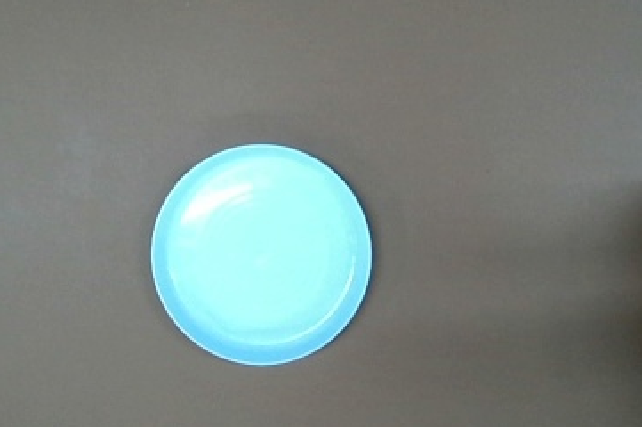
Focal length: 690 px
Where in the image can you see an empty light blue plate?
column 260, row 253

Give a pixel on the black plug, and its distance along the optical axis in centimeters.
not in frame

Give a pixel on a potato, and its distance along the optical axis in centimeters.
can't see any potato

